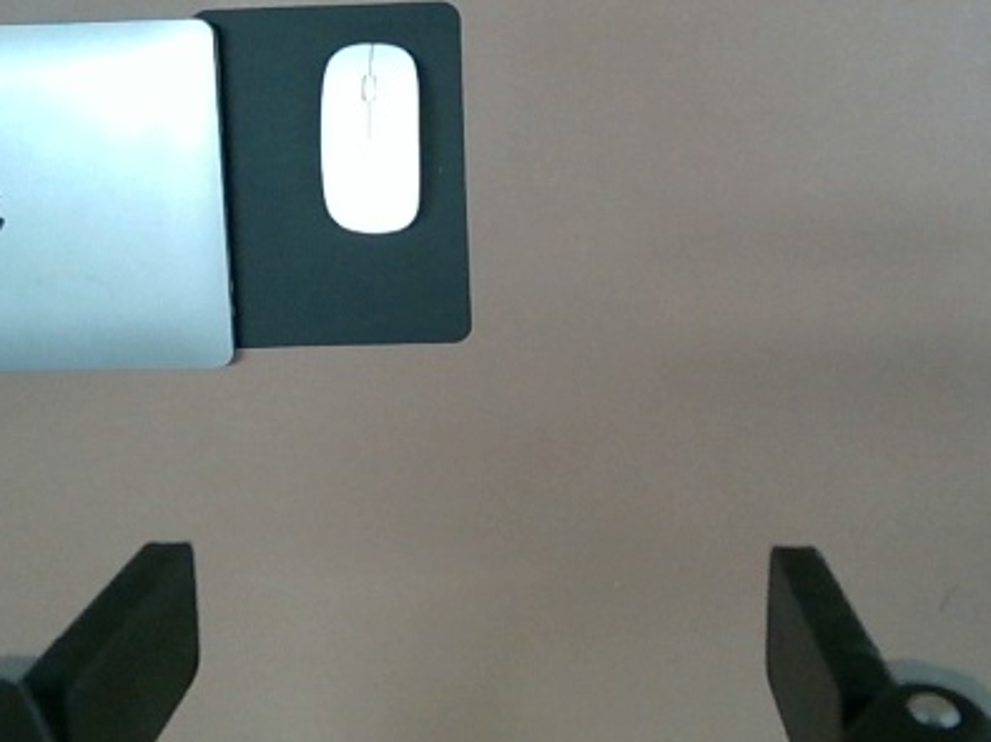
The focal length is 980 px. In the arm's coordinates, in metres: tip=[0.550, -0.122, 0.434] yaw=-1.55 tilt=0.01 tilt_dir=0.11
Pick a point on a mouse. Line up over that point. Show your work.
Mouse: at (370, 78)
Where the gripper would land: (527, 275)
Offset right in the image ≈ -0.091 m
Offset up in the image ≈ 0.121 m
Image right, in the arm's axes = (cos(yaw), sin(yaw)) = (cos(-1.55), sin(-1.55)) = (0.021, -1.000)
Image up, in the arm's axes = (-sin(yaw), cos(yaw)) = (1.000, 0.021)
Move = offset right · image right + offset up · image up = -0.091 · (0.021, -1.000) + 0.121 · (1.000, 0.021) = (0.119, 0.094) m
New position = tip + move = (0.550, -0.122) + (0.119, 0.094) = (0.669, -0.028) m
Distance to move = √(0.119² + 0.094²) = 0.152 m
Lined up already (within 0.02 m)? 0.152 ≥ 0.02, so no
